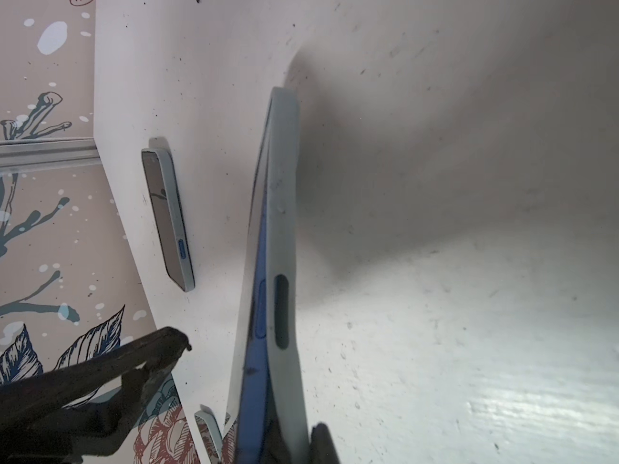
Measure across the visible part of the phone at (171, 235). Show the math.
Physical size ≈ 14.5 cm
Edges: (154, 149), (182, 289)
Apparent size = √((182 − 154)² + (289 − 149)²) = 143 px
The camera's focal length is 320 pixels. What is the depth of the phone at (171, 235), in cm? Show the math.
Distance = focal length × physical size ÷ apparent size = 320 × 14.5 ÷ 143 = 32.4 cm
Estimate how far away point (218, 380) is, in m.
0.40
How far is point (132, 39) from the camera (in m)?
0.33
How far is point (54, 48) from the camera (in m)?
0.46
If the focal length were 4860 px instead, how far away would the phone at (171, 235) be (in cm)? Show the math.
Distance = focal length × physical size ÷ apparent size = 4860 × 14.5 ÷ 143 = 492.8 cm
